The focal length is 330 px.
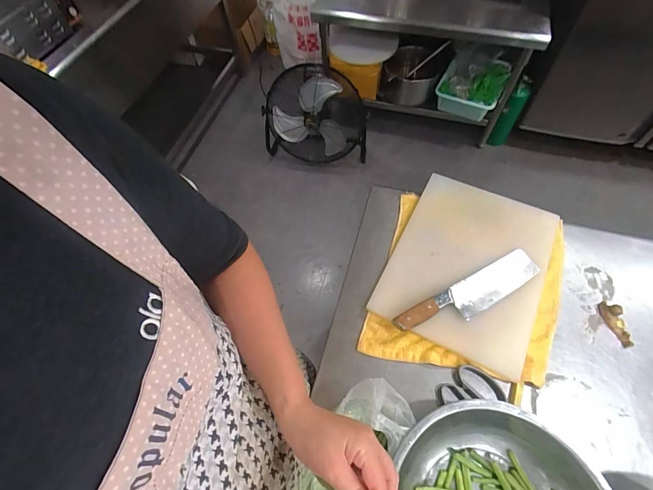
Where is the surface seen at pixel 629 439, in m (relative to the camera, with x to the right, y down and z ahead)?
(0.471, 0.300, 0.524)

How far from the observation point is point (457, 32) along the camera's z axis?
1.290m

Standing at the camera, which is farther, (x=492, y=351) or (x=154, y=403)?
(x=492, y=351)

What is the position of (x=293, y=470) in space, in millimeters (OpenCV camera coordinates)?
(-38, 257, 389)

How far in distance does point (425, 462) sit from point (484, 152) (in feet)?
5.751

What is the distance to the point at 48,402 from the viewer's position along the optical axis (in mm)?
166

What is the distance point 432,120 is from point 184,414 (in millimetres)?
1917

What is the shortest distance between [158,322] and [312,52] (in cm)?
233.0

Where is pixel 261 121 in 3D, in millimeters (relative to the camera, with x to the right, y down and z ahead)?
(-389, -741, 1983)

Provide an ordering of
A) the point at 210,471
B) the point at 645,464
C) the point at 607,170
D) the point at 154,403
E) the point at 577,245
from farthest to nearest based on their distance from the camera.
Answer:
1. the point at 607,170
2. the point at 577,245
3. the point at 645,464
4. the point at 210,471
5. the point at 154,403

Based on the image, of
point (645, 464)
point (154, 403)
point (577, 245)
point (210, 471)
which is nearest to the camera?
point (154, 403)

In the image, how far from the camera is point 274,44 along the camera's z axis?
229.3 centimetres

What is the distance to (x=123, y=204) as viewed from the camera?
0.210m

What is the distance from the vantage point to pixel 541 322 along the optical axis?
612 mm

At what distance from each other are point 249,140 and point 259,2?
3.054 feet

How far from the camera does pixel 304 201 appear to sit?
1.762 meters

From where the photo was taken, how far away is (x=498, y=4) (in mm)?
1335

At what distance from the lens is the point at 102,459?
0.601ft

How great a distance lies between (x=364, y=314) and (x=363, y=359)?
0.269ft

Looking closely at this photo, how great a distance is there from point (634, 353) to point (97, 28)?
2.163m

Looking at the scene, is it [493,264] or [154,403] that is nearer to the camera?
[154,403]

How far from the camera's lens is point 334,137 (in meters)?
1.723

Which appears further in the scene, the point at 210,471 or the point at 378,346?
the point at 378,346
